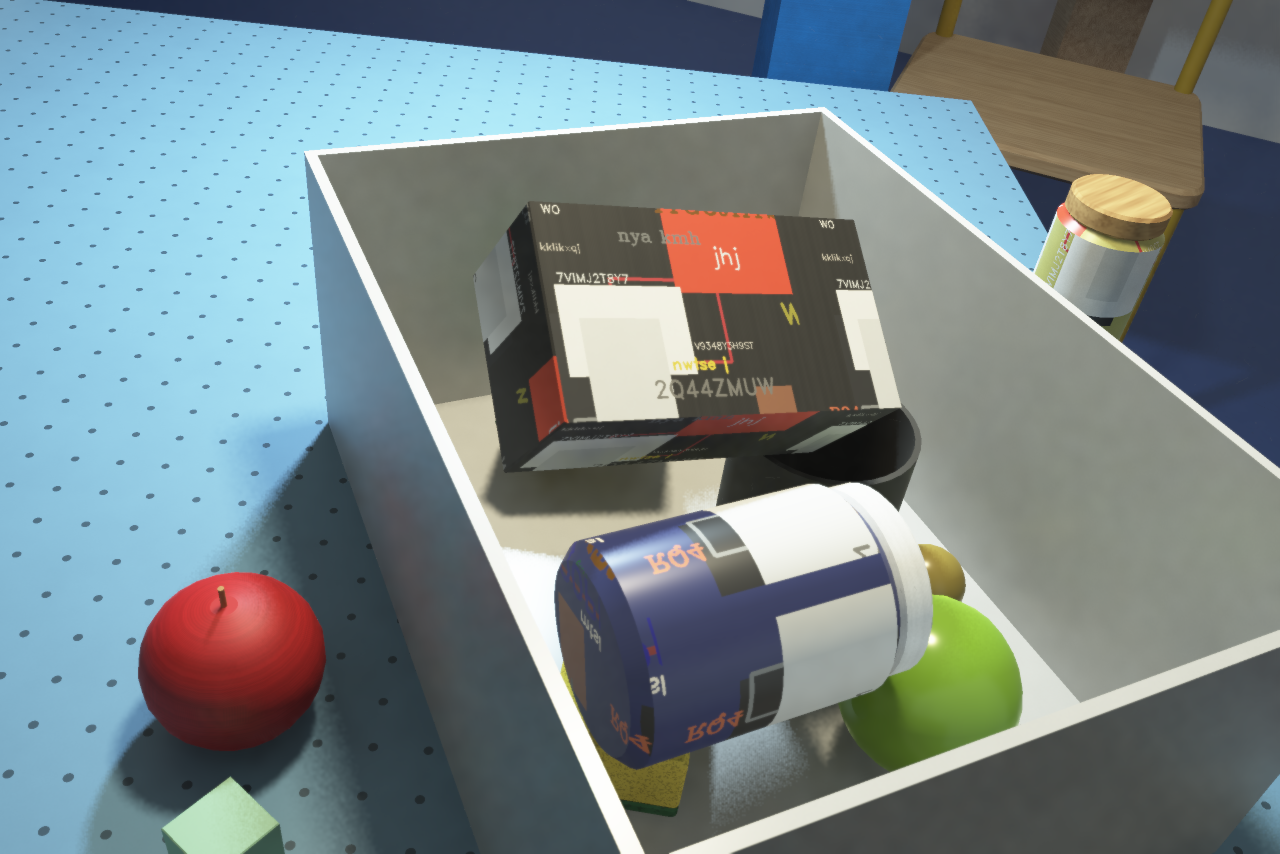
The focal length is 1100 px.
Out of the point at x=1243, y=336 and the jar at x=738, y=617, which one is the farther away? The point at x=1243, y=336 lies farther out.
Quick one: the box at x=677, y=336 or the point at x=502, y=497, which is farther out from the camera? The point at x=502, y=497 is farther.
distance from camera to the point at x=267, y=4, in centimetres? Around 283.0 cm.
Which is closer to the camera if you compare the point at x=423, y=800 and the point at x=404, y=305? The point at x=423, y=800 is the nearer one.
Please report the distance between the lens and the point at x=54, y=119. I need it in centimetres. The depth is 89.4 cm.
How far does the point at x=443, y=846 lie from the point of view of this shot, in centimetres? Estimated at 44.7 cm.
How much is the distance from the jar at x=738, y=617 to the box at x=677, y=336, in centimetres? Straight line: 11.2 cm.
